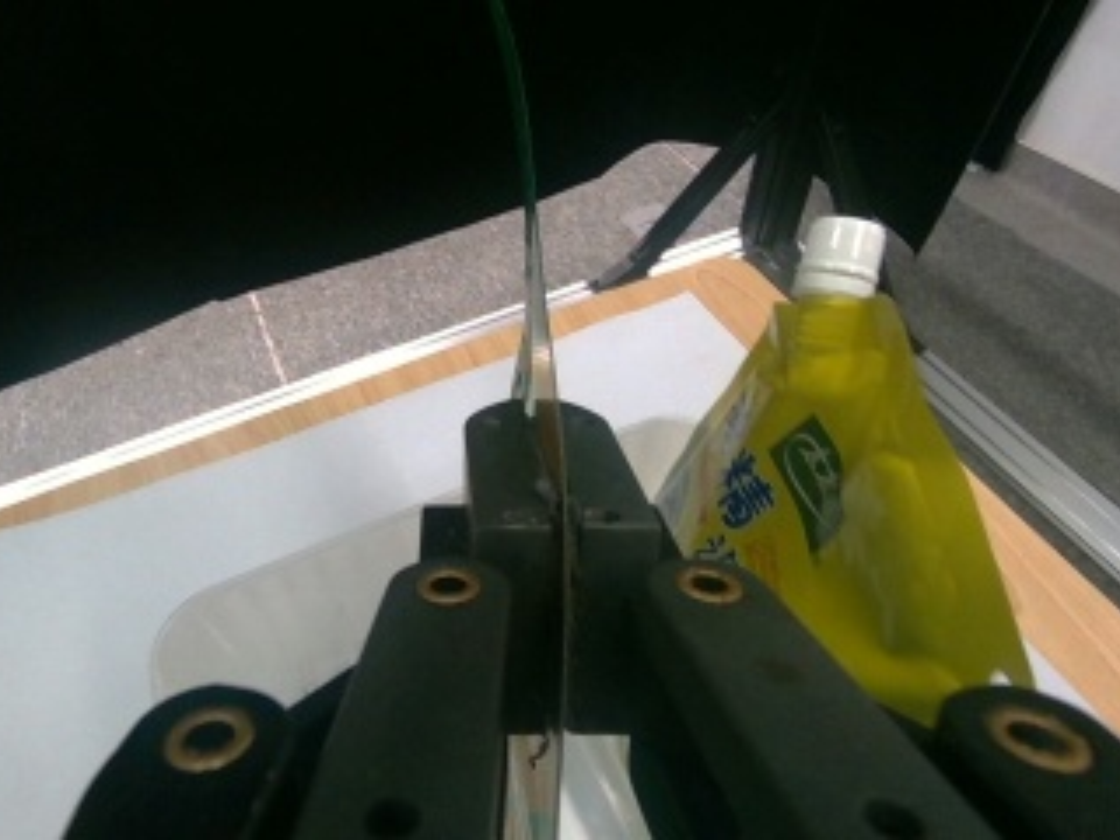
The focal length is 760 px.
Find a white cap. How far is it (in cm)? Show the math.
Position in the image: (845, 236)
Edge pixels: (838, 218), (838, 292)
Span in the image = 292 - 218 = 74 px
Real span ≈ 2.1 cm
Depth = focal length * real span / span in the image = 760 * 2.1 / 74 = 21.6 cm
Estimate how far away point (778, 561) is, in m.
0.206
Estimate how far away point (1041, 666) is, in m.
0.327
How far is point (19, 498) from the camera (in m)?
0.453
